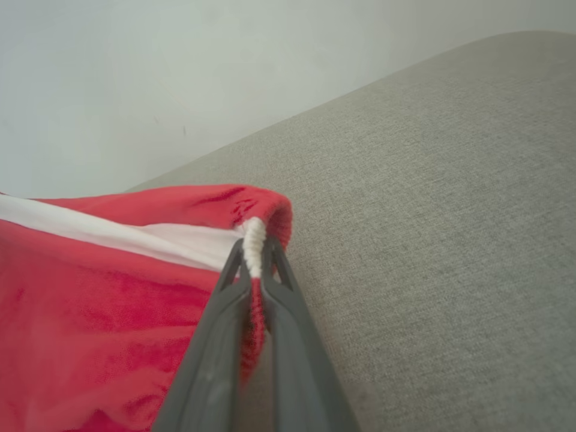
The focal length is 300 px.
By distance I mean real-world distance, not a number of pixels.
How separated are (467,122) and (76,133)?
0.601 m

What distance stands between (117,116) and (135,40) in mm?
129

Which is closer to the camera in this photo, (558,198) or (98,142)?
(558,198)

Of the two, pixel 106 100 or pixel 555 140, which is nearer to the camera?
pixel 555 140

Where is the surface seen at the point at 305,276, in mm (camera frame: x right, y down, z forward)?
(10, 32, 156)

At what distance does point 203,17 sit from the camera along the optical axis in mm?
462

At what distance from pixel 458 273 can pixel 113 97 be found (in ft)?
1.885

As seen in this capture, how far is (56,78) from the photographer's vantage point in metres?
0.474

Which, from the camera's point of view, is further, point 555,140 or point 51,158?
point 51,158

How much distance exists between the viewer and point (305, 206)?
7.91 inches

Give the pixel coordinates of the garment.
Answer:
[81,312]

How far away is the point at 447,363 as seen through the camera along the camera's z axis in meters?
0.109

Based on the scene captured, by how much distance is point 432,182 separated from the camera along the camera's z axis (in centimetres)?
18.3

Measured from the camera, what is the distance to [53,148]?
52.7cm

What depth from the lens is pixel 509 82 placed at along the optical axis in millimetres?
254

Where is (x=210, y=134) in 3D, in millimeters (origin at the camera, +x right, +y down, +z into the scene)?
(-145, -152, 553)

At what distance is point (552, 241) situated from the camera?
0.437 feet
